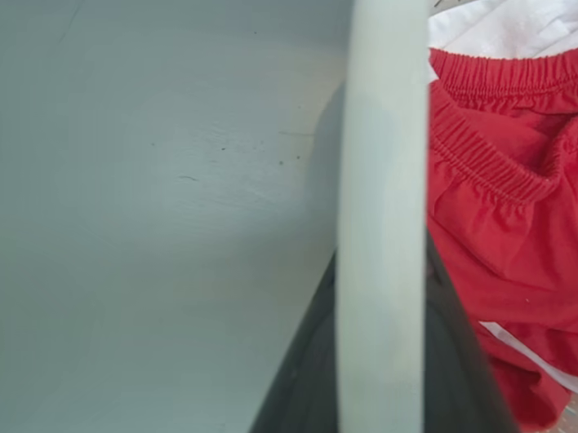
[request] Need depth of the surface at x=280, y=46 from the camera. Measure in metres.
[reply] I'd estimate 0.215 m.
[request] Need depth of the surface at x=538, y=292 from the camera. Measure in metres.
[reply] I'd estimate 0.169 m.
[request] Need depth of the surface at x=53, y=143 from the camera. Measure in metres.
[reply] I'd estimate 0.223 m.
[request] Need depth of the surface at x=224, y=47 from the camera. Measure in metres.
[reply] I'd estimate 0.218 m.
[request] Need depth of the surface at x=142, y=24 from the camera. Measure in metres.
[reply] I'd estimate 0.218 m.
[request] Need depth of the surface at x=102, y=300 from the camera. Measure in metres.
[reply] I'd estimate 0.227 m.
